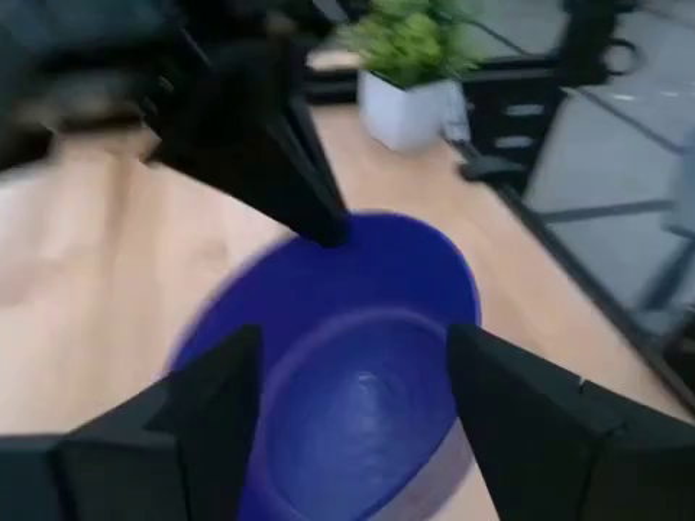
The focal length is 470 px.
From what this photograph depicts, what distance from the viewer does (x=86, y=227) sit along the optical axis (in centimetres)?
38.1

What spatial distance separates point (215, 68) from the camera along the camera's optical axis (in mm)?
152

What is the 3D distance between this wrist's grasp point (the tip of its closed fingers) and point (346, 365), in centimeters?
6.5

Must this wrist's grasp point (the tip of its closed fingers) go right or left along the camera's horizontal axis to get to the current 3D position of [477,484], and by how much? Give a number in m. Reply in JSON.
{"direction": "right", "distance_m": 0.062}

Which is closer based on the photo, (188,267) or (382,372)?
(382,372)

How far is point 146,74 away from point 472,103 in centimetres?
56.3

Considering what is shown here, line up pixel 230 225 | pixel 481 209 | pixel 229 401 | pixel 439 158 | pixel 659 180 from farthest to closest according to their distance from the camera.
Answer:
pixel 659 180, pixel 439 158, pixel 481 209, pixel 230 225, pixel 229 401

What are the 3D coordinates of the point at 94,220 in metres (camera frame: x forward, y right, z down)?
(0.388, -0.217, -0.034)

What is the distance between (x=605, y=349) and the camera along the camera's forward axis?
30.9 cm

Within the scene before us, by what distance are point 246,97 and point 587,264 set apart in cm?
31.0

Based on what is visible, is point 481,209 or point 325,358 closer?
point 325,358

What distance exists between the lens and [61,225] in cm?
38.3

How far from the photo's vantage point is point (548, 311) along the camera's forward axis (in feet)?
1.09

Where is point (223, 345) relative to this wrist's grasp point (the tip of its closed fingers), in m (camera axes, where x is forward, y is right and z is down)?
(-0.020, -0.027, -0.004)

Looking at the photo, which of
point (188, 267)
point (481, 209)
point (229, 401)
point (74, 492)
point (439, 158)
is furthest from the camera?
point (439, 158)

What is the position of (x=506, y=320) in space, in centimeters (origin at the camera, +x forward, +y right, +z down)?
(32.5, 10.7, 4.1)

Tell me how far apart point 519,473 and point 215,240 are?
0.33m

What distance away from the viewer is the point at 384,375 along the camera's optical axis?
0.16 m

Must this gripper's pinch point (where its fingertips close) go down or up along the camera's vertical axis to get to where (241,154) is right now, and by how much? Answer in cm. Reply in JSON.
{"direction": "up", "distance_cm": 5.8}

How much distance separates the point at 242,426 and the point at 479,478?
19.5cm

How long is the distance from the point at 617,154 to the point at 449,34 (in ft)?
8.14

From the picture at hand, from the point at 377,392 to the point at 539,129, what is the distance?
635mm

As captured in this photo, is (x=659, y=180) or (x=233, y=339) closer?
(x=233, y=339)

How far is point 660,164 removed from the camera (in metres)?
2.43

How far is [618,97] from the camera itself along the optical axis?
2.98 m

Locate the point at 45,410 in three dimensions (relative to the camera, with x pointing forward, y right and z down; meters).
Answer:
(0.253, -0.172, 0.085)

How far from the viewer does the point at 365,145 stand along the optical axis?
51.1cm
